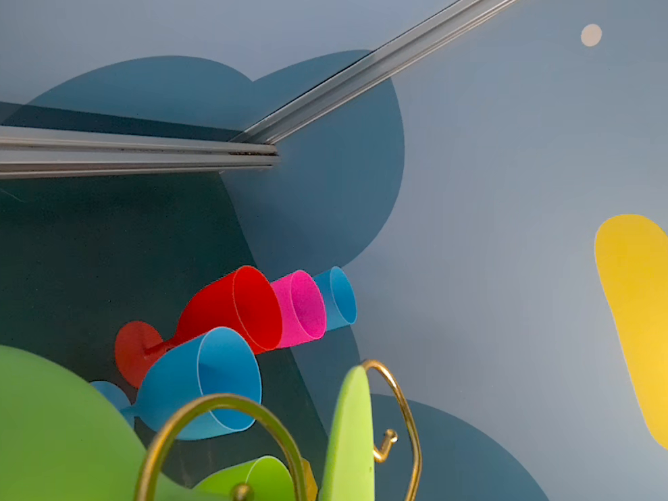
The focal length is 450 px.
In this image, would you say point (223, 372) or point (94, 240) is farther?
point (94, 240)

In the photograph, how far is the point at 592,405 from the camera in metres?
0.723

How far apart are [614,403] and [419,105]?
1.718 feet

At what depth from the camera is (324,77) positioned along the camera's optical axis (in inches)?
27.91

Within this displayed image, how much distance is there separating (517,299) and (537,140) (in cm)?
22.7

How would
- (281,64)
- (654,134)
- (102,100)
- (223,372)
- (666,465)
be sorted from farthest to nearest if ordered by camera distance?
(666,465), (654,134), (281,64), (102,100), (223,372)

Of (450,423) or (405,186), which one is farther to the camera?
(450,423)

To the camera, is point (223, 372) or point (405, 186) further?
point (405, 186)

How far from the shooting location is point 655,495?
28.26 inches

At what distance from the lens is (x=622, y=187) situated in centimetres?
65.8

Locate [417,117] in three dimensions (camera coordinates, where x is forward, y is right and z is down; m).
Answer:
(0.725, 0.127, -0.189)

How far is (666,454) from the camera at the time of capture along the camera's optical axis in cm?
70.2

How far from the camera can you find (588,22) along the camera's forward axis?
0.636 metres

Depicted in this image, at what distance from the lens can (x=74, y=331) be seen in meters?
0.438

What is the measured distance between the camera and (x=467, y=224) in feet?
2.400

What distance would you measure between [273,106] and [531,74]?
0.382 metres

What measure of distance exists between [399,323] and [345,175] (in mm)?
255

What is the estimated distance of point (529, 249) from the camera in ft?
2.328

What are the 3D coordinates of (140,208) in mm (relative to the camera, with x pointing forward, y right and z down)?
(580, -252, -48)

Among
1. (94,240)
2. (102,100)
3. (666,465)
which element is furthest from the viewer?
(666,465)

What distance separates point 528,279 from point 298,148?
42.4 cm

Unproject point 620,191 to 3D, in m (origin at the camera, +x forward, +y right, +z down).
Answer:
(0.660, 0.400, -0.075)

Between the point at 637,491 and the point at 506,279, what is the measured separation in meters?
0.376
